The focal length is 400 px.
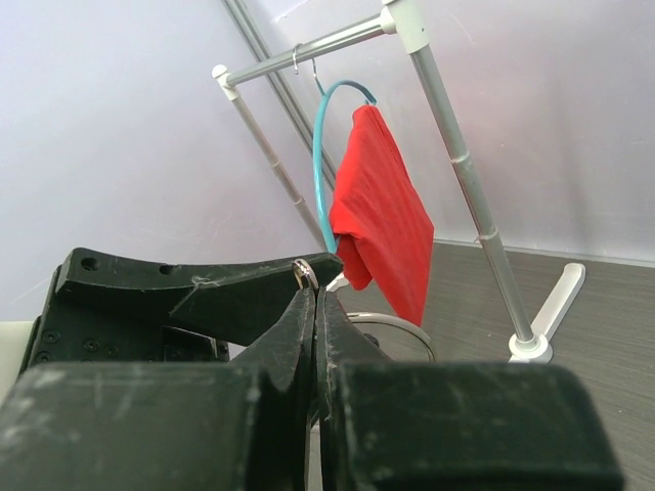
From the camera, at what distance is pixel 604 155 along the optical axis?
0.60 m

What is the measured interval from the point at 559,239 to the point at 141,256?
0.83 meters

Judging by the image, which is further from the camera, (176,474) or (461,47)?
(461,47)

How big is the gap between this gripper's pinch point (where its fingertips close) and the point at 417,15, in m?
0.33

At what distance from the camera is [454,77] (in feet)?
2.23

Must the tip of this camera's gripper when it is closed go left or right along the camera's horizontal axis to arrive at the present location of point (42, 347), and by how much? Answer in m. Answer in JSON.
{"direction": "left", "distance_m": 0.105}

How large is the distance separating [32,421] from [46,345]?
5.84 inches

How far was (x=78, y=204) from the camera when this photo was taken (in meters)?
0.76

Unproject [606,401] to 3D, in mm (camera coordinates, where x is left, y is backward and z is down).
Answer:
(-379, -530, 202)

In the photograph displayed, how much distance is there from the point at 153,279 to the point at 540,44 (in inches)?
24.34

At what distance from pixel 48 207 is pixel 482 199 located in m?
0.73

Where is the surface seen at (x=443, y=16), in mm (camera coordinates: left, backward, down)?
(-191, -624, -366)

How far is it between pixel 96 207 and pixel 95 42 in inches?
11.99

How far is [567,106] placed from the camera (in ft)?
1.94

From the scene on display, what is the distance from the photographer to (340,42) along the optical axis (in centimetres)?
46.0

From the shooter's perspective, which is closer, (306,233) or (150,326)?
(150,326)

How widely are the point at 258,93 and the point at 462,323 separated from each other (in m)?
0.68

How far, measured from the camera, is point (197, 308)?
18.8 cm

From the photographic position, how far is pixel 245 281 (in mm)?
185

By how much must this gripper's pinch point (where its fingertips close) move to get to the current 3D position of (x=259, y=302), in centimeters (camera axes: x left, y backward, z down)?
(2.8, -4.6, 0.7)

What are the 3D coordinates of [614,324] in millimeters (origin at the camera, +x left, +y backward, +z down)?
(-444, -603, 113)

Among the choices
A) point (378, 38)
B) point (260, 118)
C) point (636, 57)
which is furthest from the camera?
point (260, 118)

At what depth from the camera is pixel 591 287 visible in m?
0.67

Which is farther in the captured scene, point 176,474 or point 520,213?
point 520,213

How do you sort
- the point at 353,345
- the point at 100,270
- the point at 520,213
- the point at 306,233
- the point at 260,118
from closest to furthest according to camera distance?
1. the point at 353,345
2. the point at 100,270
3. the point at 520,213
4. the point at 260,118
5. the point at 306,233

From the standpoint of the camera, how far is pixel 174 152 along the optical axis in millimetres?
847

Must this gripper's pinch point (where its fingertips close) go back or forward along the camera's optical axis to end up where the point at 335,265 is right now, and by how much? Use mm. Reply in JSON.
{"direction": "forward", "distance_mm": 45}
